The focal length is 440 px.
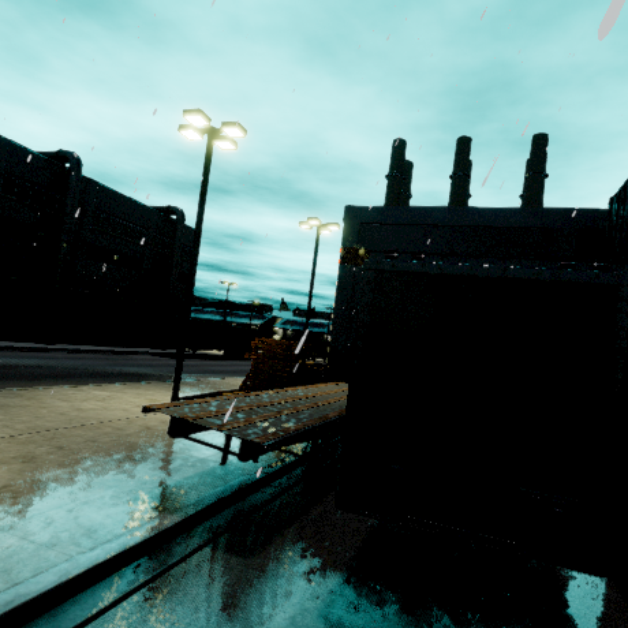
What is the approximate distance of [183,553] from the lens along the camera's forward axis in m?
5.64

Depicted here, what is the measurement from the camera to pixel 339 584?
213 inches

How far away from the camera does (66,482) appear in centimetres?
710

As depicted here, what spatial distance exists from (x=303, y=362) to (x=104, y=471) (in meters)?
11.4

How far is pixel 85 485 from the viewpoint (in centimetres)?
708

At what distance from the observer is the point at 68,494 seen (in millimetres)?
6624

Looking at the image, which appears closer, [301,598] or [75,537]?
[301,598]

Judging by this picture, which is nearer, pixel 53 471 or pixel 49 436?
pixel 53 471

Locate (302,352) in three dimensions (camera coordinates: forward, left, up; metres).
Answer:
(17.48, 0.47, -1.60)

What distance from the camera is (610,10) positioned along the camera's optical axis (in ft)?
3.18

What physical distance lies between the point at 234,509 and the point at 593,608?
5.31 metres

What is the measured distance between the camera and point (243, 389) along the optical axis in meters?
17.2

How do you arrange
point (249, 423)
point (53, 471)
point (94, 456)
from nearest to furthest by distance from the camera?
point (249, 423) < point (53, 471) < point (94, 456)

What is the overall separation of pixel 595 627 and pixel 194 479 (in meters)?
6.31

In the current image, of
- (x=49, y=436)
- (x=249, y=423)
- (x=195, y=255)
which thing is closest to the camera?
(x=249, y=423)

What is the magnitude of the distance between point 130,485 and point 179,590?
2.82 meters

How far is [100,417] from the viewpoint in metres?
12.0

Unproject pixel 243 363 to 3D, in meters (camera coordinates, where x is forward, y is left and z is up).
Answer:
(46.36, 7.45, -5.37)

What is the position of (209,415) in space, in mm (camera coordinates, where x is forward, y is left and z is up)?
(6915, 1652, -1623)

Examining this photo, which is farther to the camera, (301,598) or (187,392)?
(187,392)

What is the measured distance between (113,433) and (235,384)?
13.4m

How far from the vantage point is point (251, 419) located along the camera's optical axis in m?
7.22

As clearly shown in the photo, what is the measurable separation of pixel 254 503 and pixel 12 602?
4074 millimetres
